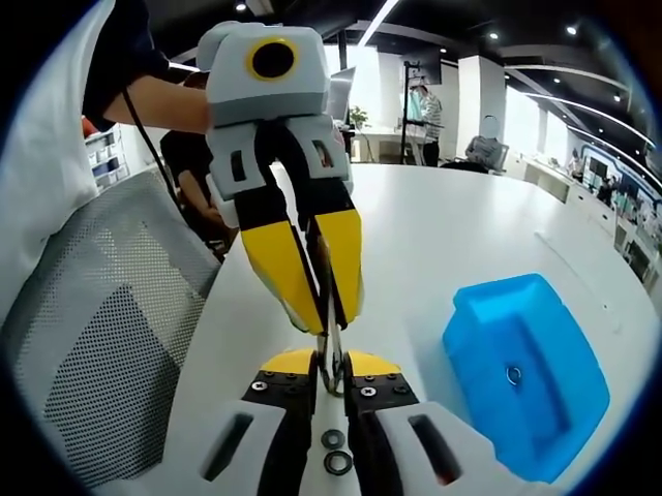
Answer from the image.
Pixel (414, 179) is how far from the camera, in mm? Digits only.

538

Which object, pixel (224, 425) or pixel (379, 283), has more distance to the camera?

pixel (379, 283)

Let me know the depth of pixel (215, 127). Use mm. Digits only.

106

Tell me the distance from the camera to pixel (152, 293). Use mm. Digits only.

164

Looking at this photo, what's the depth of pixel (185, 399), in mm? Digits only.

114

Range to pixel (337, 147), in mm? Digits only.

116

How far apart are pixel (224, 425) and pixel (215, 127) in real space, point to point, in mm? Digits only.

150

